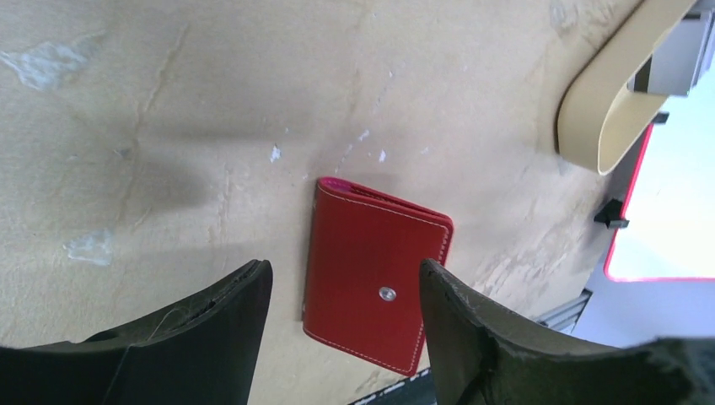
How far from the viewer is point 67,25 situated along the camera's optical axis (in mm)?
114

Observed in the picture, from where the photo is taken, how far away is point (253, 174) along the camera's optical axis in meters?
0.174

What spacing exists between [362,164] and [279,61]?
77mm

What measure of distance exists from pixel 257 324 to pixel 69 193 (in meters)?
0.085

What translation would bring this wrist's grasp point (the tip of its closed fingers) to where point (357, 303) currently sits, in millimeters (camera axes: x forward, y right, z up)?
(62, 4, -31)

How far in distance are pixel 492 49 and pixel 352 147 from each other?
0.124 m

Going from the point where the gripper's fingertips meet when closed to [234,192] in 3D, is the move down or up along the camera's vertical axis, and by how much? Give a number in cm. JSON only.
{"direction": "up", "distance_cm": 3.1}

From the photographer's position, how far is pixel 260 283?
0.130m

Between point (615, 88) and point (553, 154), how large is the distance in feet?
0.281

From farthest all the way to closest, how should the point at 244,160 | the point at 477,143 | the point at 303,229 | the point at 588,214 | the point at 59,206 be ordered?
the point at 588,214, the point at 477,143, the point at 303,229, the point at 244,160, the point at 59,206

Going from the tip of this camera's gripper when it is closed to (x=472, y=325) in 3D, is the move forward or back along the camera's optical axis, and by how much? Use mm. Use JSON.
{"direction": "back", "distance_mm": 68}

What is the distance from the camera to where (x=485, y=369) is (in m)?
0.071

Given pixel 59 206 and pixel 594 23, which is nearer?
pixel 59 206

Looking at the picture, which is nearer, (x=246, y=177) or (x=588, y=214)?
(x=246, y=177)

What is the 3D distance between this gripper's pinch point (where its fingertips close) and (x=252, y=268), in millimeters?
38

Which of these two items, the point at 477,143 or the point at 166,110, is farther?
the point at 477,143

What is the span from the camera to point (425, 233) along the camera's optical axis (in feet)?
0.598

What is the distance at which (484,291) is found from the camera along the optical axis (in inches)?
16.07

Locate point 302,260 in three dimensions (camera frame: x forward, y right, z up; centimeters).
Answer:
(21.7, -3.6, -3.2)

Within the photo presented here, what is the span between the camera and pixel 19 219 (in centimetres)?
12.7

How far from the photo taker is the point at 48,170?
0.412 feet

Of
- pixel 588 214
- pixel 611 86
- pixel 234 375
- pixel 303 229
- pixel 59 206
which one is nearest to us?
pixel 234 375

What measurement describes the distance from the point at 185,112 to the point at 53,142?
4.4 centimetres

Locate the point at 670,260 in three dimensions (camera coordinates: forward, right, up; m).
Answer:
(0.532, 0.457, -0.080)

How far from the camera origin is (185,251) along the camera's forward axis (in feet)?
0.557

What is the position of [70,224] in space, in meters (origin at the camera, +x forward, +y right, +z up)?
(0.136, -0.112, -0.007)

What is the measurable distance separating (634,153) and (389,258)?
0.522 metres
